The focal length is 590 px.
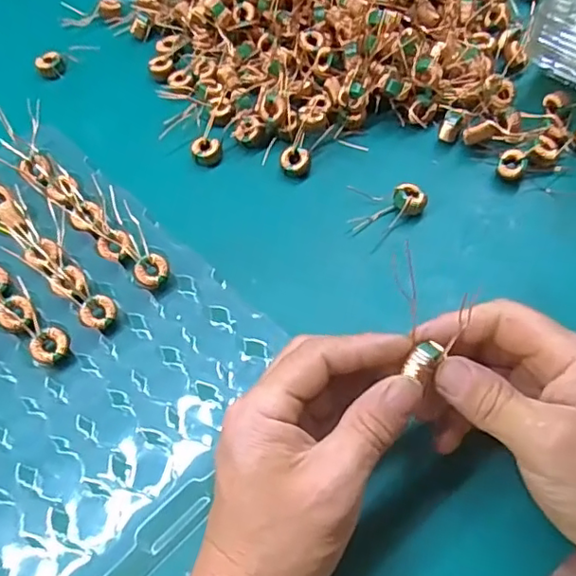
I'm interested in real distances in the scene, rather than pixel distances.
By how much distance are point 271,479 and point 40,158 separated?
0.290 m

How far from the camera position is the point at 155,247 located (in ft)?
1.212

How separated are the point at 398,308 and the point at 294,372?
5.13 inches

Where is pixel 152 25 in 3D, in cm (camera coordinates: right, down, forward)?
(-11.5, -22.2, 49.4)

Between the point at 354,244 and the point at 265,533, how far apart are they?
0.211 meters

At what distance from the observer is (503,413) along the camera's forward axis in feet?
0.843

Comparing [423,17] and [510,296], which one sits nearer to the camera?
[510,296]

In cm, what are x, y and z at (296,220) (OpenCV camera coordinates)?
(0.6, -4.7, 40.2)

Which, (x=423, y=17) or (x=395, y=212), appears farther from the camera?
(x=423, y=17)

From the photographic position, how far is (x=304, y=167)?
42.2 centimetres

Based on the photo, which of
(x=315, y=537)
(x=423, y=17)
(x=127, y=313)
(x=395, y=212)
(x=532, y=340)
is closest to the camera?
(x=315, y=537)

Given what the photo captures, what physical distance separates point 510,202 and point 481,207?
2.1 cm

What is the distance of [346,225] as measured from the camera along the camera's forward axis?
400mm

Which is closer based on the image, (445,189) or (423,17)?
(445,189)

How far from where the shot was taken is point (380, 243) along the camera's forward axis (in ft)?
1.288

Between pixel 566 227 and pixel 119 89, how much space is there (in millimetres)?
349

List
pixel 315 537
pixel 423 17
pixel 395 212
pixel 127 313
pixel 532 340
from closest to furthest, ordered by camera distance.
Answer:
1. pixel 315 537
2. pixel 532 340
3. pixel 127 313
4. pixel 395 212
5. pixel 423 17

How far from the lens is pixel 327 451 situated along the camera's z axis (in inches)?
9.78

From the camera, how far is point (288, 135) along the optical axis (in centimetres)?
43.0

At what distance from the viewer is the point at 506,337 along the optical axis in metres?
0.270

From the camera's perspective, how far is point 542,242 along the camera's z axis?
388 mm

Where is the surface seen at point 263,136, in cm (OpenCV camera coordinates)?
(-1.8, -11.1, 43.1)

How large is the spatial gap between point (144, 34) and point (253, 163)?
17.0 centimetres
